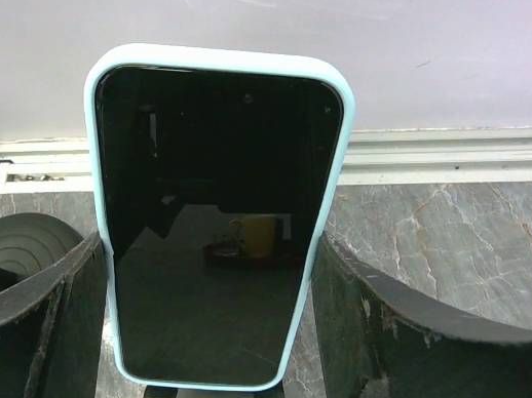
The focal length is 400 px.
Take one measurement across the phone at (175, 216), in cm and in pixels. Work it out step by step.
Real size ≈ 7.4 cm
Edges: (96, 210), (323, 228)
Size in pixels = √((323 − 96)² + (228 − 210)²) = 228 px
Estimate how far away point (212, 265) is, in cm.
14.2
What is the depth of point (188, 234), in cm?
13.5
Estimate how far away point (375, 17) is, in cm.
26.3
